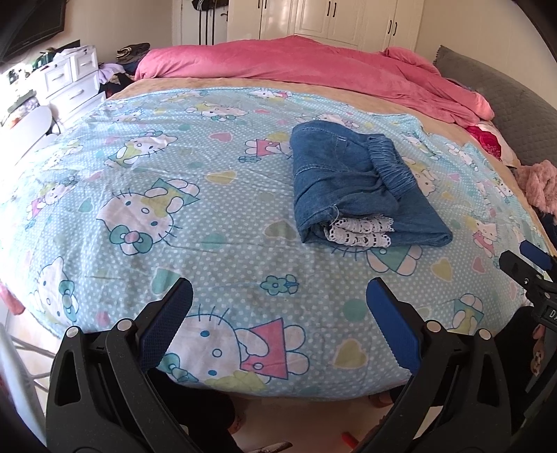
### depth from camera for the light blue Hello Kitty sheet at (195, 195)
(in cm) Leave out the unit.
22.2

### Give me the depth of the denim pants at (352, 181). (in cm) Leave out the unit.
18.9

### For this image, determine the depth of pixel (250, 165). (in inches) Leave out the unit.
10.7

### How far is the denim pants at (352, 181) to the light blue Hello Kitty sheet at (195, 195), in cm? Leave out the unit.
16.3

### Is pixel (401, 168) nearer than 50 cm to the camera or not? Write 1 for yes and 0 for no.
1

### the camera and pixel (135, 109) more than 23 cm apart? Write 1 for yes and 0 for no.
1

